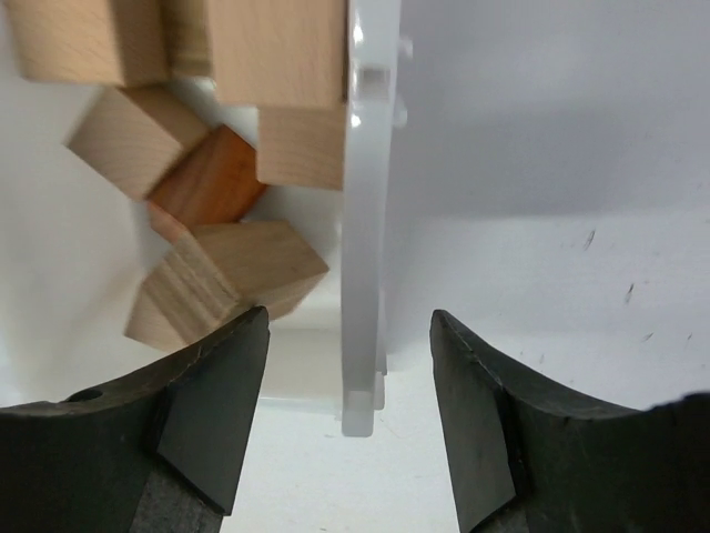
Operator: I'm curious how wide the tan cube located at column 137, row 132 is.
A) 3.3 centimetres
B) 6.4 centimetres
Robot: A
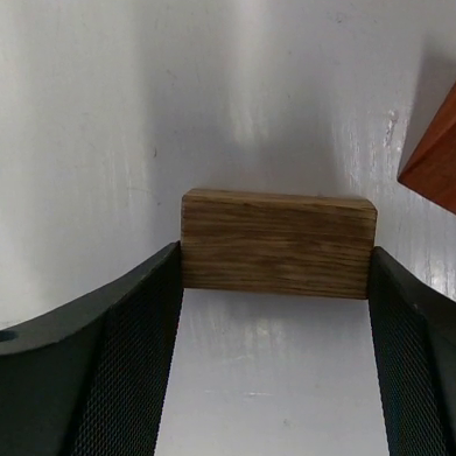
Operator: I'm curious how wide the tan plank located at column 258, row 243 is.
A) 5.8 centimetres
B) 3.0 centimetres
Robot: B
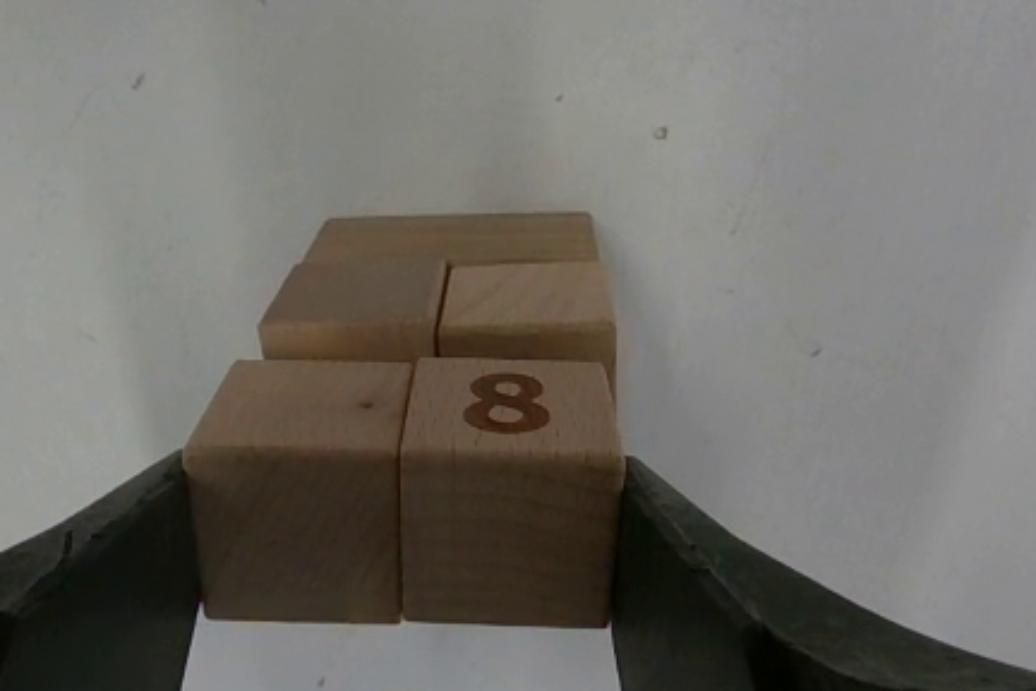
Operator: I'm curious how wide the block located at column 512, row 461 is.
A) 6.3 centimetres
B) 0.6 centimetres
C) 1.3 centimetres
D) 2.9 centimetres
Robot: D
